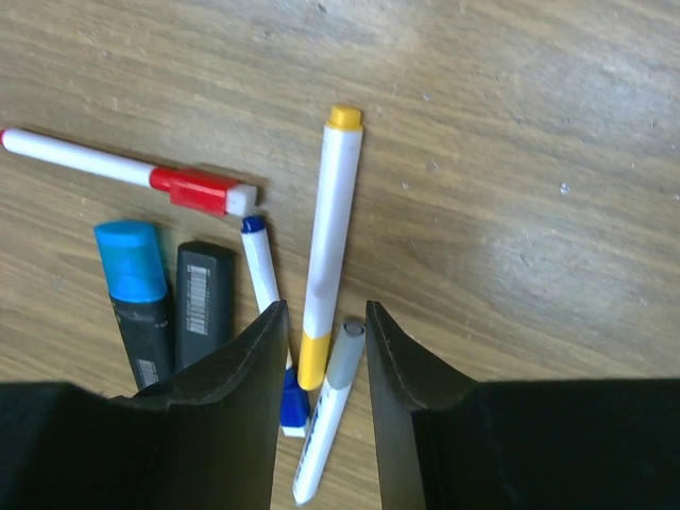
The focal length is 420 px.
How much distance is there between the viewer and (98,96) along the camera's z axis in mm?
163

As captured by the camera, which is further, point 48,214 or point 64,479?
point 48,214

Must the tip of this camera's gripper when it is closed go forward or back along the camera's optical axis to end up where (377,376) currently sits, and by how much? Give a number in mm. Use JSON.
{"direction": "back", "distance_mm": 46}

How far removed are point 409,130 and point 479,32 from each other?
3.6 centimetres

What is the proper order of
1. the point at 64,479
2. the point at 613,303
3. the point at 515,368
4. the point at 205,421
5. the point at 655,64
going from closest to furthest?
the point at 64,479 < the point at 205,421 < the point at 655,64 < the point at 613,303 < the point at 515,368

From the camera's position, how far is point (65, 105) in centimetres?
16.8

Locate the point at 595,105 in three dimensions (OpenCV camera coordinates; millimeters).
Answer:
(80, -48, 130)

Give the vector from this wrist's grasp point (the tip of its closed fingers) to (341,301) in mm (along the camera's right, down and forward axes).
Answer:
(5, -1, 30)

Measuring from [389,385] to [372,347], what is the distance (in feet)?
0.15

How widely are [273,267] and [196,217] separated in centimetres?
3.9

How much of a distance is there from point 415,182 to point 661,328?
108 mm

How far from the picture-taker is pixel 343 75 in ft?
0.47

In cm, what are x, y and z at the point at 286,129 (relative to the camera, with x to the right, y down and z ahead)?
(-2.1, -4.7, 15.3)

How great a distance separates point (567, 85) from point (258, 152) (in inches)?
4.24

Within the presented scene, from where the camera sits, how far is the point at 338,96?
0.14 metres

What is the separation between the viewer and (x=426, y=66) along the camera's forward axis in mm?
135

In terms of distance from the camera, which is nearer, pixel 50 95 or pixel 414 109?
pixel 414 109

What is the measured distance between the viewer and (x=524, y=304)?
16.3cm

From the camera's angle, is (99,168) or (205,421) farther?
(99,168)

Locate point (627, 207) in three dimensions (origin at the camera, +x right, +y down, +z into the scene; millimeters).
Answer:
(97, -17, 140)

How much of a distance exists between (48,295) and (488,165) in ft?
0.73

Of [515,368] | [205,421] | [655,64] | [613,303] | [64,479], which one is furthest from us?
[515,368]

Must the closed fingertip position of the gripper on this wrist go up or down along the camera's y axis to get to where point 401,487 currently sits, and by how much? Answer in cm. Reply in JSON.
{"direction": "down", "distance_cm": 1.9}

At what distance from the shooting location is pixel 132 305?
0.601 feet

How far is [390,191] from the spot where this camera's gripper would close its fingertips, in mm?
50

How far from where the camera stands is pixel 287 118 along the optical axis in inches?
5.96

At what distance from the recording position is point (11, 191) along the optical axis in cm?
19.2
